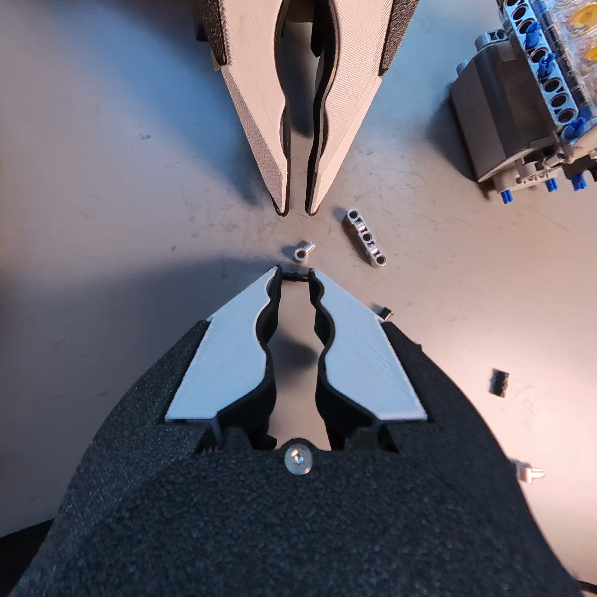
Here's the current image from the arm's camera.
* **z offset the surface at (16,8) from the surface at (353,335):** 2.6 inches.
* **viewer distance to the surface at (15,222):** 5.8 inches.
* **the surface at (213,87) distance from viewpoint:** 6.3 inches.
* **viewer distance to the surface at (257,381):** 2.8 inches.
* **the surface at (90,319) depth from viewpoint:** 5.7 inches.
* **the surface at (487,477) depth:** 2.1 inches.
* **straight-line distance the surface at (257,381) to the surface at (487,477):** 2.2 inches.
